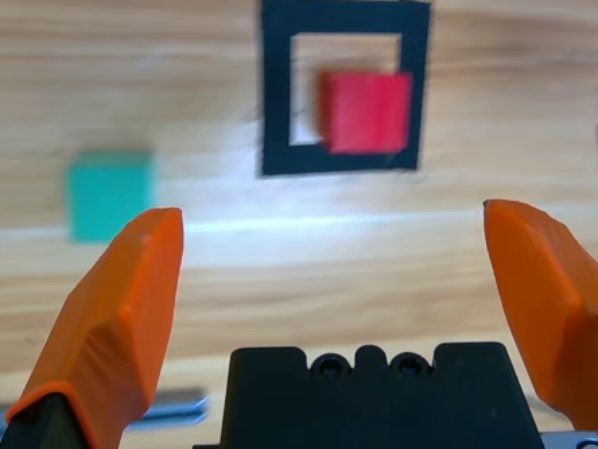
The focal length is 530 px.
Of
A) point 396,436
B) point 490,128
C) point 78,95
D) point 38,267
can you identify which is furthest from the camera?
point 490,128

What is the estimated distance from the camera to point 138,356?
10.2cm

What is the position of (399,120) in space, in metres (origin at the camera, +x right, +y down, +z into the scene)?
(0.054, -0.056, 0.281)

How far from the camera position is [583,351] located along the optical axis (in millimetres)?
97

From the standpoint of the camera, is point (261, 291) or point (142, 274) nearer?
point (142, 274)

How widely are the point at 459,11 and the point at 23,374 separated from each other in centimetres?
34.3

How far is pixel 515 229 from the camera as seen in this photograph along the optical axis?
0.391 feet

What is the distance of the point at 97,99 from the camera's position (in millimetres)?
286

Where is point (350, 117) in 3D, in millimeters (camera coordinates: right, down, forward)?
(27, -56, 274)

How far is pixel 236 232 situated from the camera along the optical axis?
1.065 ft

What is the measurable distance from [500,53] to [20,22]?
27.2 cm

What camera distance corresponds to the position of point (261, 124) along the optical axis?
1.005ft

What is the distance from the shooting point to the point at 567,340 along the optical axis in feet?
0.326

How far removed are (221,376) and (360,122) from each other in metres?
0.191

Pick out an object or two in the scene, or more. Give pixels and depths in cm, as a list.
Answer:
- black tape rectangle (276, 89): 30.2 cm
- green cube (108, 196): 26.4 cm
- red cube (365, 111): 27.4 cm

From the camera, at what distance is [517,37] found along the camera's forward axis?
1.039ft

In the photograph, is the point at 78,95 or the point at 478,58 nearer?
the point at 78,95
